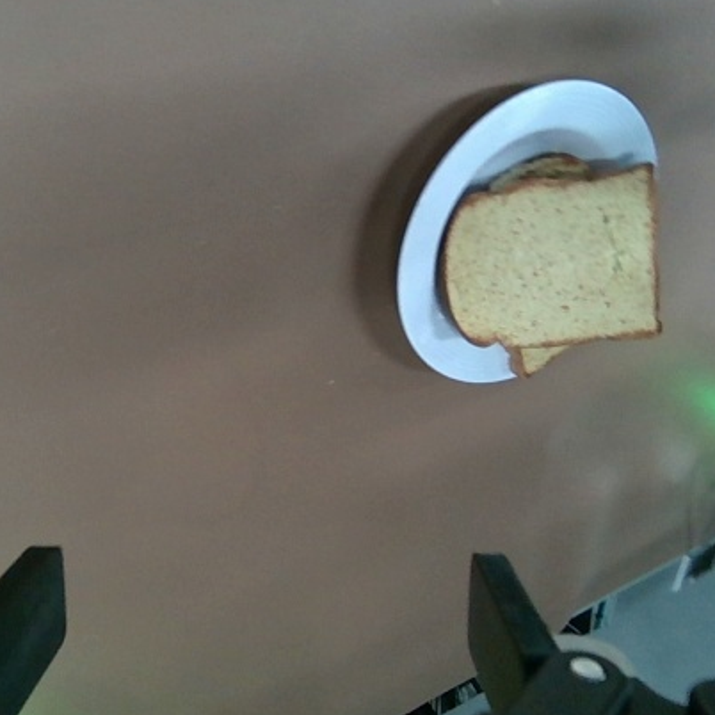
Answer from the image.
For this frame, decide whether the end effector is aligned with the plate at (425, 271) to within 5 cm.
no

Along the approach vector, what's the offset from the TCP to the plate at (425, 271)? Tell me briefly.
Approximately 29.4 cm.

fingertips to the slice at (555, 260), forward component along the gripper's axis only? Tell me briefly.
29.4 cm.

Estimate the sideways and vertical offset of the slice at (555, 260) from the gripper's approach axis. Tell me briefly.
It's 16.9 cm to the right and 8.2 cm up.

